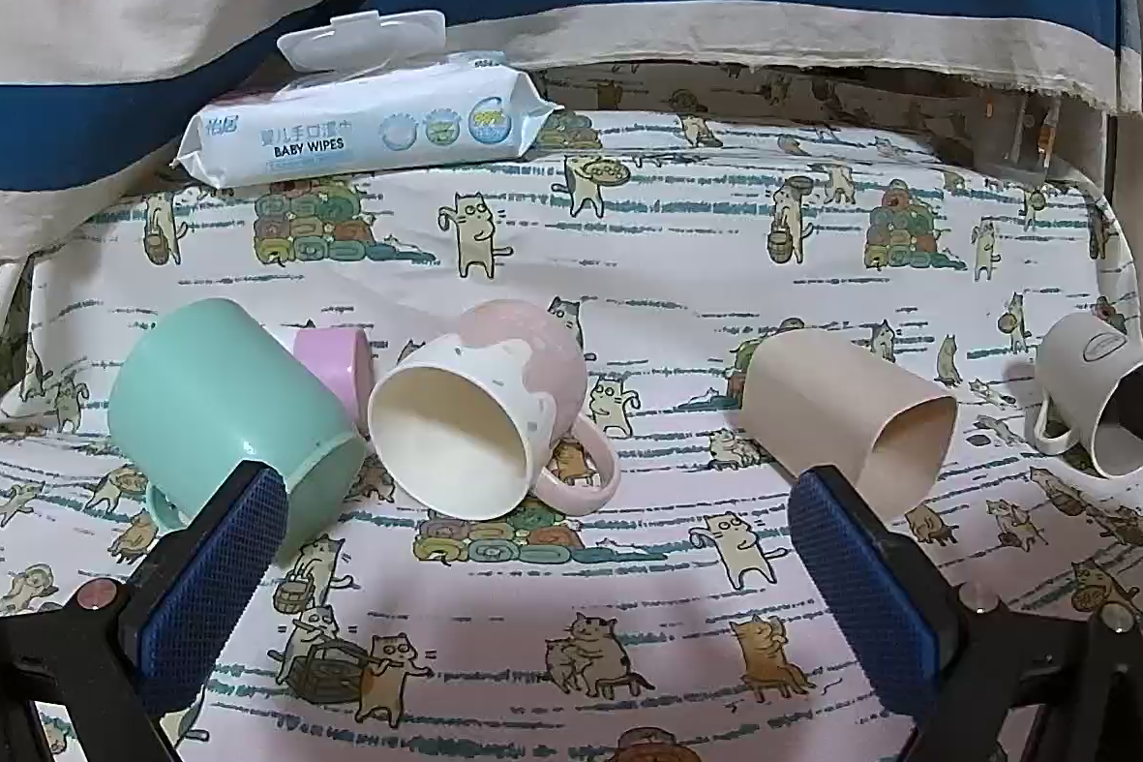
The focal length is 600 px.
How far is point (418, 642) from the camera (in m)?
0.191
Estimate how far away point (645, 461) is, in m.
0.307
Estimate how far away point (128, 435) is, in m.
0.199
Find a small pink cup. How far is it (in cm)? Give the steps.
Location: (469, 418)
Endpoints: (381, 461), (585, 391)
Size in the image = √((585 − 381)² + (461 − 391)²) = 216 px
True size ≈ 10.5 cm
Distance = focal length × true size ÷ size in the image = 600 × 10.5 ÷ 216 = 29.2 cm
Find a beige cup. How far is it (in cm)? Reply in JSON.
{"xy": [819, 401], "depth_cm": 25.3}
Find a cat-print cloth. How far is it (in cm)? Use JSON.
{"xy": [625, 703], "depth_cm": 16.3}
